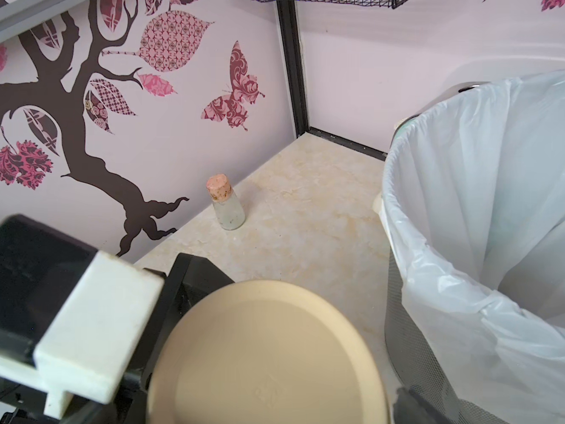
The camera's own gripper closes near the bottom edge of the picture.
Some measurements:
From the wrist camera view, how far is the beige lid located at (269, 417) from the fingertips (inches)?
0.2 inches
